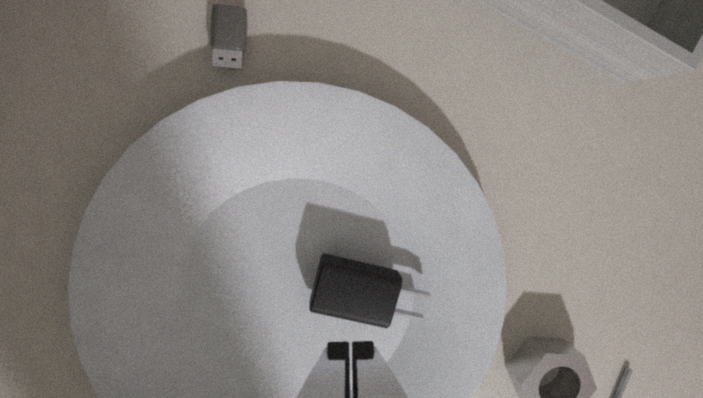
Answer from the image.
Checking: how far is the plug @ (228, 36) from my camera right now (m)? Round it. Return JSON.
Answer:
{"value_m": 0.20}
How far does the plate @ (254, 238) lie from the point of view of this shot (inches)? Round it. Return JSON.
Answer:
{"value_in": 9}
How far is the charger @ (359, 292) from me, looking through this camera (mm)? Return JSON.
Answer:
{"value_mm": 209}
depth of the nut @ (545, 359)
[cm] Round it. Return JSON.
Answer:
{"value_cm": 23}
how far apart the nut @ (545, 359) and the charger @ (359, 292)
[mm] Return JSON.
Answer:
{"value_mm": 111}
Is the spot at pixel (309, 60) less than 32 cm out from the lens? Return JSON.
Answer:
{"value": true}
